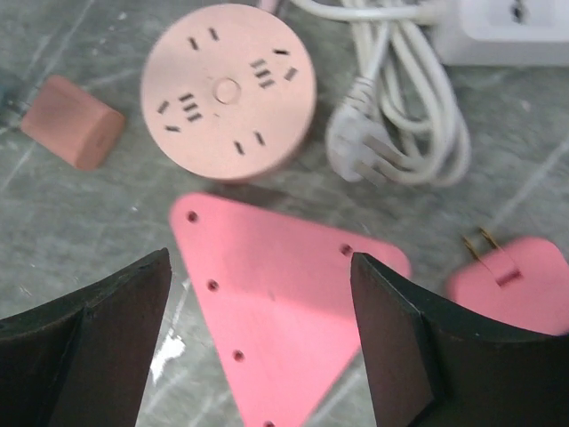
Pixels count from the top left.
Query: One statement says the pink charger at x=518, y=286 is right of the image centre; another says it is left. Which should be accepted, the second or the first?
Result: The first
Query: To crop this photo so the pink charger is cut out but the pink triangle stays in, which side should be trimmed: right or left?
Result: Right
